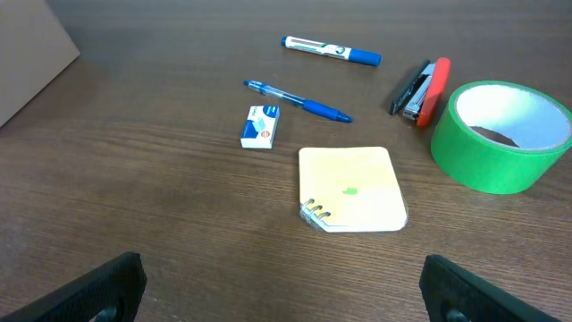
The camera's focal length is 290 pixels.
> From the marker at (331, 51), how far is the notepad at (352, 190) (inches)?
Looks like 8.8 in.
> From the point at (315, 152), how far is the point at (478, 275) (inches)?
Looks like 6.1 in.
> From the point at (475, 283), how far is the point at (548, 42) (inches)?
Looks like 18.5 in.
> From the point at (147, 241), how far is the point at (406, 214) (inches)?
Looks like 8.2 in.
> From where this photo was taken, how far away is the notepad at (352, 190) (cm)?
Around 23.9 cm.
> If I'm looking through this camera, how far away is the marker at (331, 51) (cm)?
Close to 38.5 cm.
